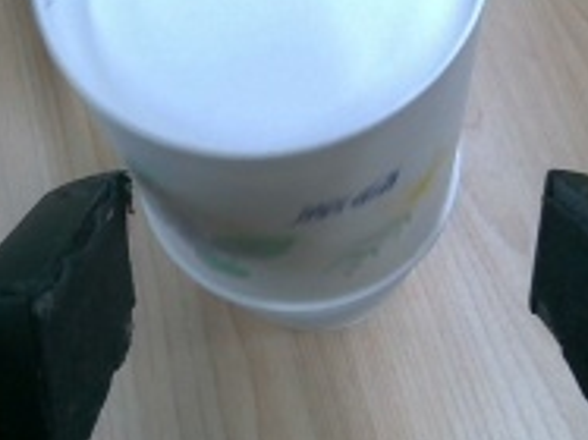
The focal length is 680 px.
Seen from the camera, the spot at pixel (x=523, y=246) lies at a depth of 0.254 meters.
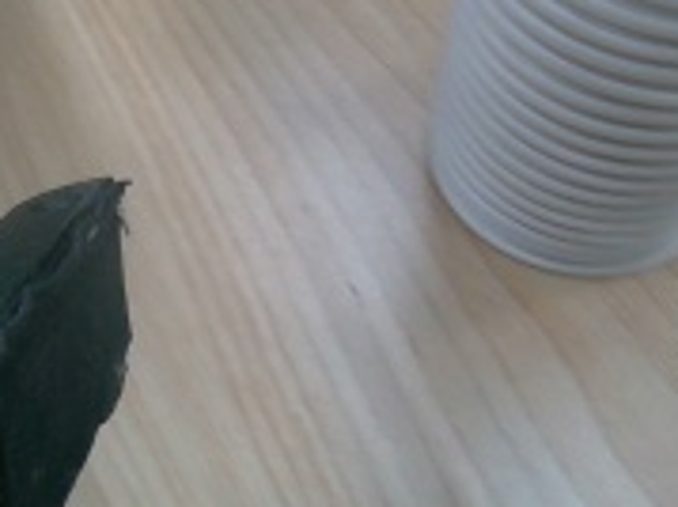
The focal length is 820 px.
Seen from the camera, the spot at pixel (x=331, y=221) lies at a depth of 0.198 meters.
